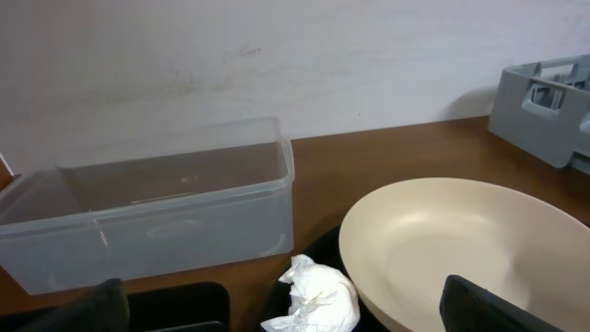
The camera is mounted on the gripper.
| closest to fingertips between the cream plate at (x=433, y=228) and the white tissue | The white tissue. |
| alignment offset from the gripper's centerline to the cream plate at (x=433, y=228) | Right: 15.8 cm; down: 12.7 cm. |
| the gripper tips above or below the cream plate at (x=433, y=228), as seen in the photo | Below. |
